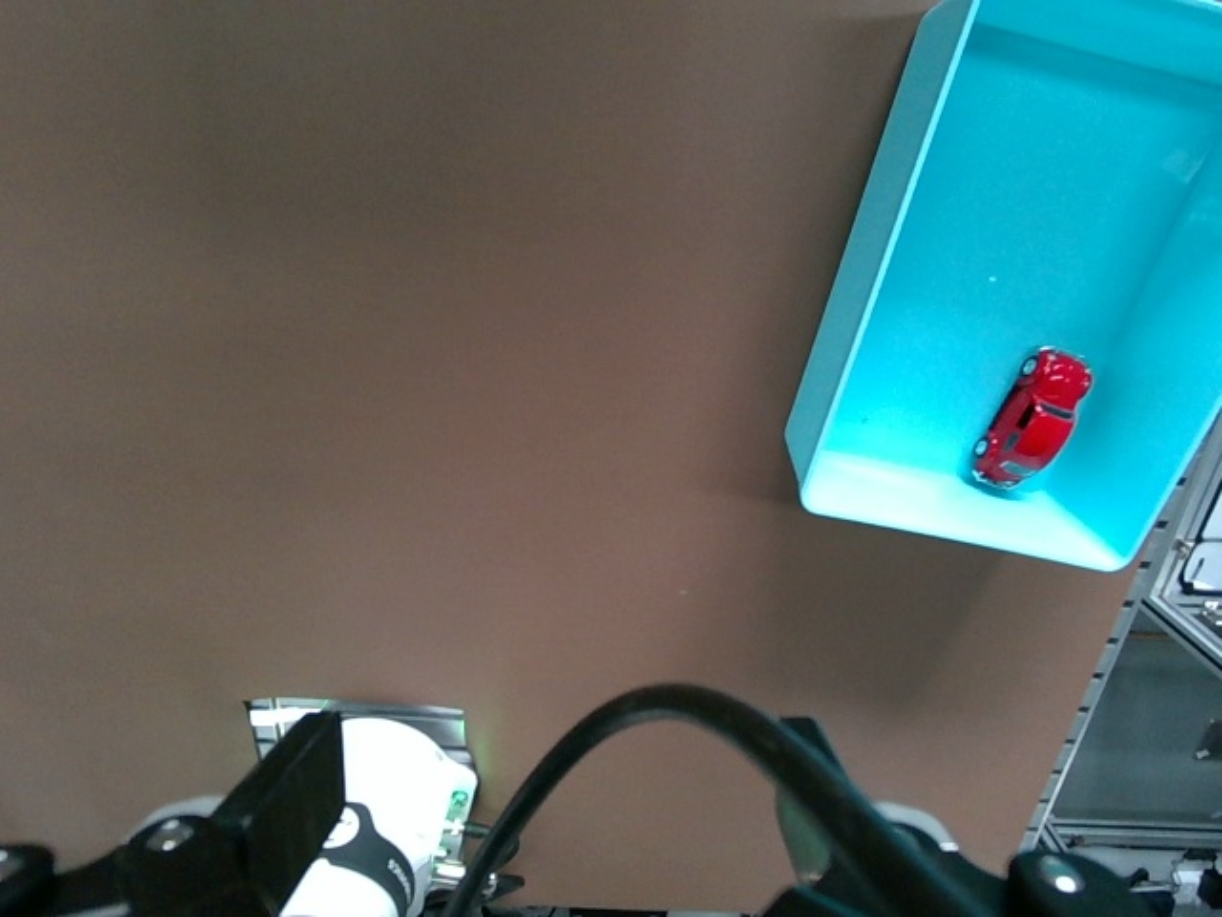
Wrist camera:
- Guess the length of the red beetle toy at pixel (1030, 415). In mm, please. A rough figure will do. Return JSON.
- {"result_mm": 101}
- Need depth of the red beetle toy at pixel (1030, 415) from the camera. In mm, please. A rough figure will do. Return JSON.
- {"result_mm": 495}
